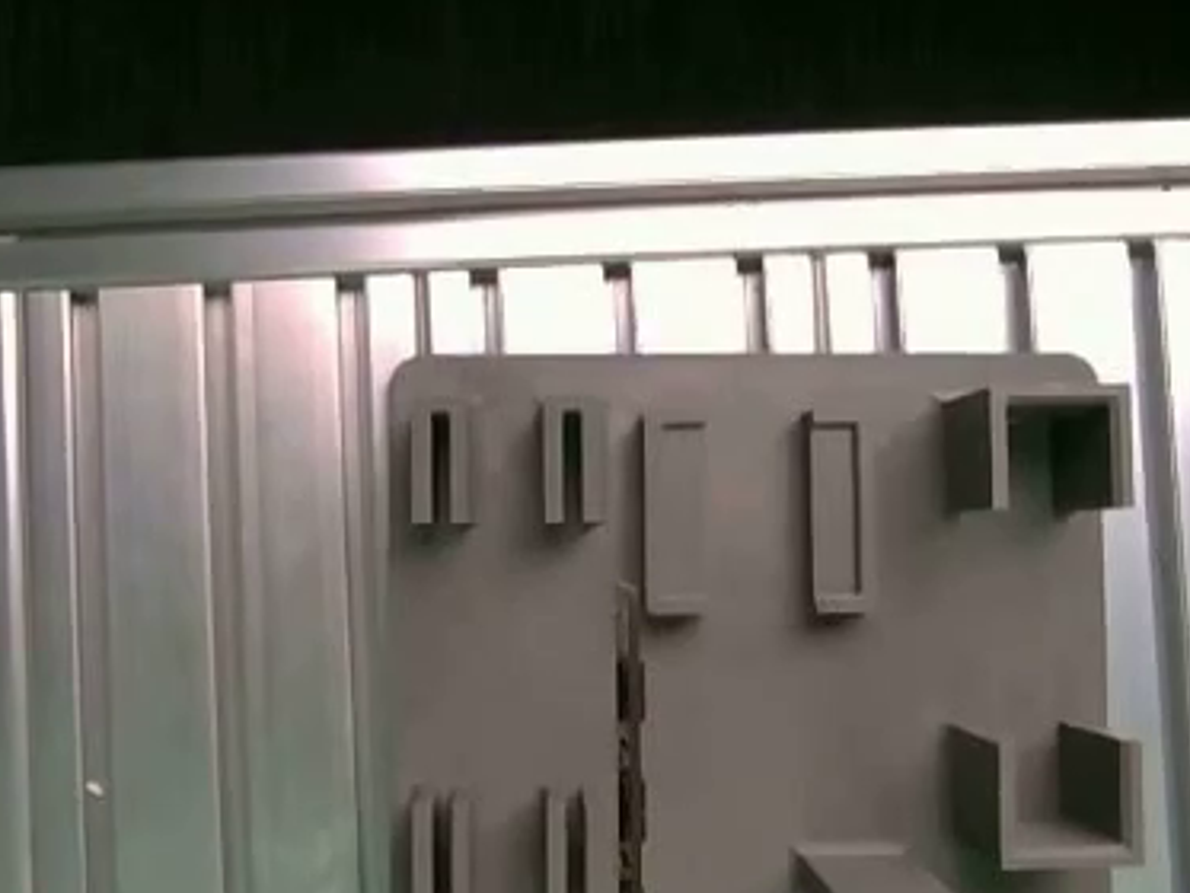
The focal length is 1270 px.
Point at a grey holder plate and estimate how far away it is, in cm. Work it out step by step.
Location: (894, 789)
Endpoints: (394, 748), (1134, 744)
Size in pixels = √((1134 − 394)² + (748 − 744)²) = 740 px
Physical size ≈ 20.0 cm
Distance = focal length × physical size / size in pixels = 1270 × 20.0 / 740 = 34.3 cm
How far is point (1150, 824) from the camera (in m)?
0.371
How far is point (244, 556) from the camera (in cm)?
36.8
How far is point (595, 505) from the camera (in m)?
0.341
